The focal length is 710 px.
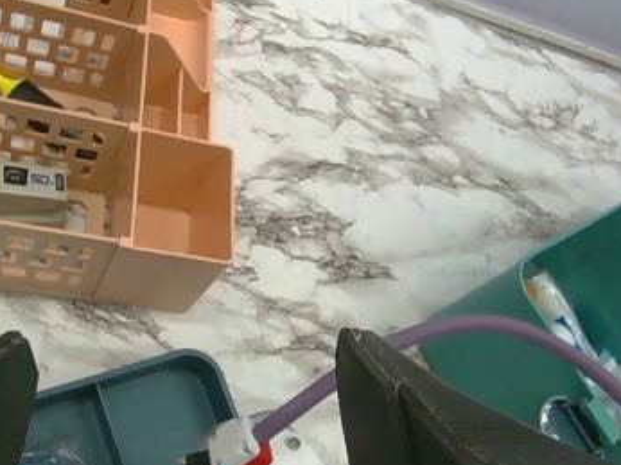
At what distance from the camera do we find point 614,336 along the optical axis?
0.600m

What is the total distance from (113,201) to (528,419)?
1.029 ft

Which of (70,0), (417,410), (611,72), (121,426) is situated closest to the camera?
(417,410)

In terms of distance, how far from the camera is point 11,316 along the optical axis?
42.7cm

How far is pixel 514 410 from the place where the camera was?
1.622 feet

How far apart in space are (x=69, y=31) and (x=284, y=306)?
245mm

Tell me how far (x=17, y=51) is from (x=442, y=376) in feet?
1.278

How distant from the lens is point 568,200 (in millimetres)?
721

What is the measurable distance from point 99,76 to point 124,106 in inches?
1.45

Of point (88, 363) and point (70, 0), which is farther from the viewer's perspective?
point (70, 0)

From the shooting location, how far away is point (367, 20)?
0.711m

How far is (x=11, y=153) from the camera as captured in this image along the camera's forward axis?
43.8 cm

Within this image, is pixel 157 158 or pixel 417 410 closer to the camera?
pixel 417 410

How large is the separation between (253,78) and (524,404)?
0.337 metres

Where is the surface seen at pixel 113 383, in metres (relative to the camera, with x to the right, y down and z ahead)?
(-0.123, 0.095, 0.428)

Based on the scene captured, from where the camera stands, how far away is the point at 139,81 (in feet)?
1.479

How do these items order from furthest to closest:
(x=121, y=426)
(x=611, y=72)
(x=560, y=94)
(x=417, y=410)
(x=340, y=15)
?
(x=611, y=72) → (x=560, y=94) → (x=340, y=15) → (x=121, y=426) → (x=417, y=410)

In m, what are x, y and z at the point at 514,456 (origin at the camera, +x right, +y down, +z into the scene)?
(0.023, 0.026, 0.083)

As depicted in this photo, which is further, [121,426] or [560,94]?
[560,94]

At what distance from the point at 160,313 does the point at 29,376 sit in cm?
34.3

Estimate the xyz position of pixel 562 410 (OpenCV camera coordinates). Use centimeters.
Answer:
(15.5, 11.0, 45.4)

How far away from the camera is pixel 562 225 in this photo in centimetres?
70.1

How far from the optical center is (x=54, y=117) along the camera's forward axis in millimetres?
412
